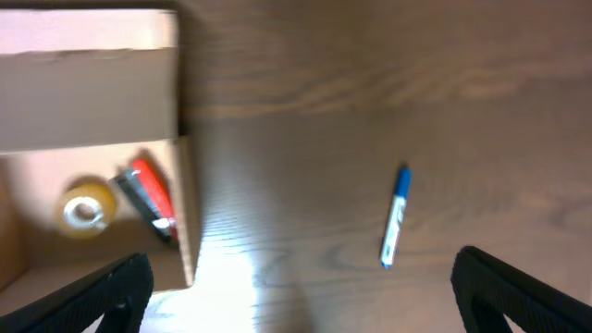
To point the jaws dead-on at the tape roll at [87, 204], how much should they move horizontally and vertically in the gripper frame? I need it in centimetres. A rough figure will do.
Aligning the claw with the tape roll at [87, 204] in gripper coordinates takes 23 cm to the left and 11 cm down.
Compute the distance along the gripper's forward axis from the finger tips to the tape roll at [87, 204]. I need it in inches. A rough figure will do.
Depth-wise, along the approach, the tape roll at [87, 204] lies in front of the fingers by 8 in.
